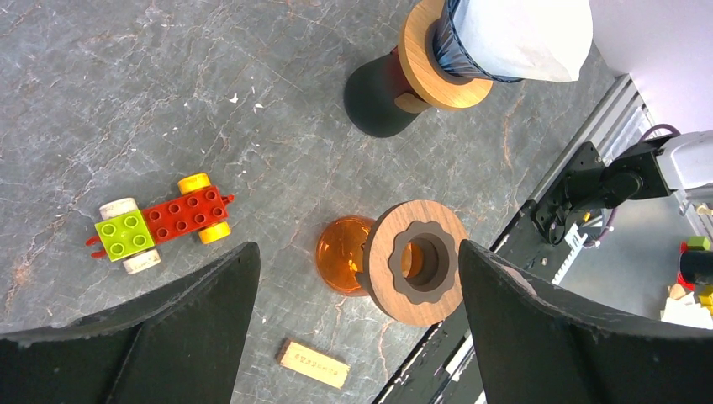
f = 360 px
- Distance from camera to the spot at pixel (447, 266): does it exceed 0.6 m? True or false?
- False
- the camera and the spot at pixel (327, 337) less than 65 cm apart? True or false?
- True
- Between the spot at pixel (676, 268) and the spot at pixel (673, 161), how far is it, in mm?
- Around 413 mm
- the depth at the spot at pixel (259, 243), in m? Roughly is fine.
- Around 0.37 m
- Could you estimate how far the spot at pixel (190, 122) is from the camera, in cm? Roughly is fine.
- Around 35 cm
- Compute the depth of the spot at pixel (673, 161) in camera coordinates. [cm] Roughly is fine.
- Around 43 cm
